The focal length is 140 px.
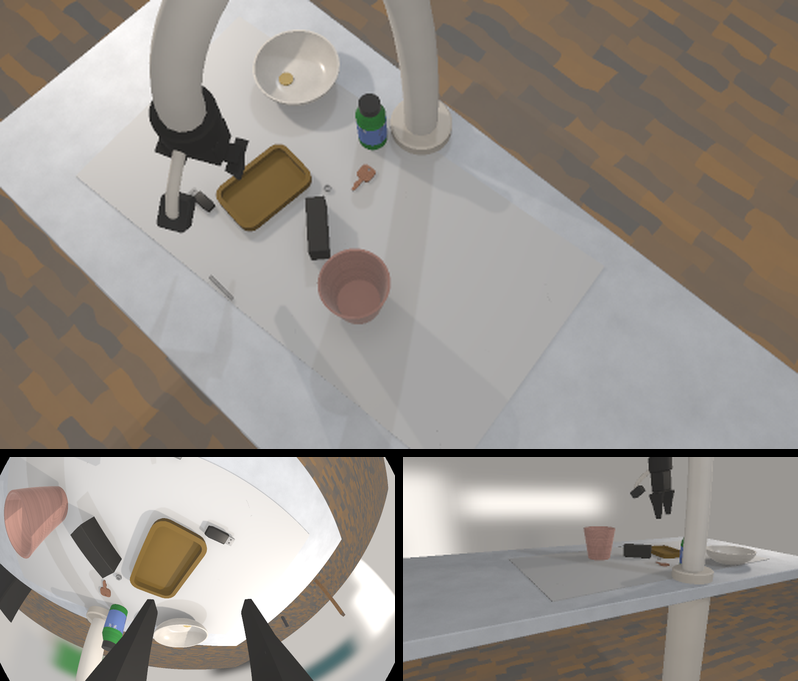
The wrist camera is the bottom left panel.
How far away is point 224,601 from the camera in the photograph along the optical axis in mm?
277

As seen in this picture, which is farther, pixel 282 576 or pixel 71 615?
pixel 71 615

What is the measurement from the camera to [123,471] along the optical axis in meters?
0.118

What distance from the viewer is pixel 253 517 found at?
0.175m

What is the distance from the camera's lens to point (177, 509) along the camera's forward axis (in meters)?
0.159

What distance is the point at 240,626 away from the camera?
1.203 ft

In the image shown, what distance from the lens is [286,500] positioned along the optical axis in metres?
0.162

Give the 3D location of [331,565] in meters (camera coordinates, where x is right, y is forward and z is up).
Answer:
(2.419, 1.593, 0.063)

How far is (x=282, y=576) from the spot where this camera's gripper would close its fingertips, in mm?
245

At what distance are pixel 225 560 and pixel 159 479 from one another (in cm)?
15.4

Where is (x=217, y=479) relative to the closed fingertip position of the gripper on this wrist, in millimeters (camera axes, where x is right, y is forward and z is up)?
(23, 39, 138)

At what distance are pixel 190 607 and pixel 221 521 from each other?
18.4 cm

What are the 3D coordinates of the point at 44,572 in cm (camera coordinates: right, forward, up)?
(-36.6, 17.3, -0.8)

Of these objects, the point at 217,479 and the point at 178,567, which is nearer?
the point at 217,479

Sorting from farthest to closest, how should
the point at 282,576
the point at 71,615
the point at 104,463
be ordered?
the point at 71,615 > the point at 282,576 > the point at 104,463

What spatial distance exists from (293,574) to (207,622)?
0.237 m

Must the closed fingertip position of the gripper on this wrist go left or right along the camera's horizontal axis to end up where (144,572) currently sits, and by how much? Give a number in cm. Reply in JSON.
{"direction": "left", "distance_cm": 8.7}

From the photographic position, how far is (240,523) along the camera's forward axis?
0.588ft

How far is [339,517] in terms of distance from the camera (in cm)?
104.4

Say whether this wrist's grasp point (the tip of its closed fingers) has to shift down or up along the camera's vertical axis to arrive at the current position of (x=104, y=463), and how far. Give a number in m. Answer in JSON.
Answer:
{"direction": "up", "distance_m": 0.160}

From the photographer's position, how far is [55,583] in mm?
195

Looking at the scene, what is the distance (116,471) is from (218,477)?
0.128m

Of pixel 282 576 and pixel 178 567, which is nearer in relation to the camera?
pixel 178 567

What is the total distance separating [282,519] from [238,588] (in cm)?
15.4

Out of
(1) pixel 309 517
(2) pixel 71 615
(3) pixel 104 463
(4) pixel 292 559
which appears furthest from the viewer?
(2) pixel 71 615

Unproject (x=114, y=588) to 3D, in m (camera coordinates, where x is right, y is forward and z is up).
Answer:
(-0.158, 0.223, -0.037)

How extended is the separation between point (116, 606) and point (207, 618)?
0.210 meters
